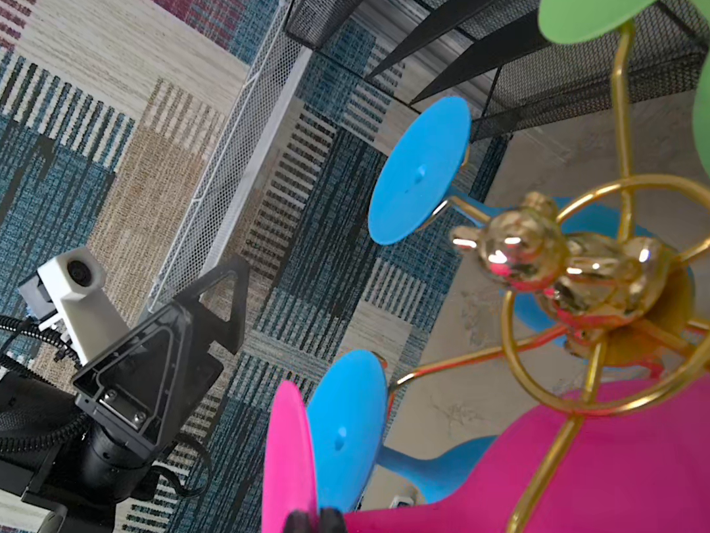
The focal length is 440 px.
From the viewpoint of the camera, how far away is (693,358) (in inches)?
4.14

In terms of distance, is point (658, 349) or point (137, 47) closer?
point (658, 349)

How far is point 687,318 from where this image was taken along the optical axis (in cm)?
12.2

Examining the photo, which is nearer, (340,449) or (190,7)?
(340,449)

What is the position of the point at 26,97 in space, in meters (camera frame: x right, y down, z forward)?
(-0.410, -0.197, 0.524)

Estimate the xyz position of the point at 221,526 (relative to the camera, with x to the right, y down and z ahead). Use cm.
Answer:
(-21.1, 38.1, 66.3)

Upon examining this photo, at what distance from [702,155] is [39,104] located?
2.134 ft

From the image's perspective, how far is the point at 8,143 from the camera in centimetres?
51.9

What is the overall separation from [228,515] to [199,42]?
0.656 meters

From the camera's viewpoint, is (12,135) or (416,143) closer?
(416,143)

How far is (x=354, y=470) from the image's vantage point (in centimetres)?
17.0

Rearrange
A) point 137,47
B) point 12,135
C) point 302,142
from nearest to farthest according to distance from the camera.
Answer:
point 12,135 < point 137,47 < point 302,142

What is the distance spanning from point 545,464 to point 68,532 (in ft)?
1.078

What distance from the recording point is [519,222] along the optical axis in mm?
113

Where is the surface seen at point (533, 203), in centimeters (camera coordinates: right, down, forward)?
(4.5, -1.5, 11.9)

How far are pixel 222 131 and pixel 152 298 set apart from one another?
233 millimetres

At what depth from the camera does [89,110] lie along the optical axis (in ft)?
1.817

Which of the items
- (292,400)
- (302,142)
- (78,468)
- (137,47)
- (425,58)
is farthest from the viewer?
(425,58)

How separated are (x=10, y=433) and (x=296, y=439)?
0.984 feet

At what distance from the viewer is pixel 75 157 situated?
55.1 centimetres

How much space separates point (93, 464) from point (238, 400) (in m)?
0.357

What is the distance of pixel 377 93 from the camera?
714mm

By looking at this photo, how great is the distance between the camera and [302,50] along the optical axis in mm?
561
